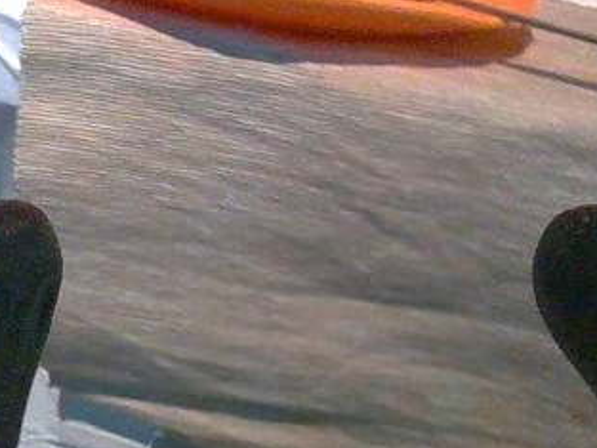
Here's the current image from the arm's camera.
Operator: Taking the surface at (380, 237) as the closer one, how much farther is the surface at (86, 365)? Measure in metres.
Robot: 0.049
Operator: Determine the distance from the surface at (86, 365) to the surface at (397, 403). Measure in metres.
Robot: 0.116
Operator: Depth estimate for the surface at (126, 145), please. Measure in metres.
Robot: 0.244
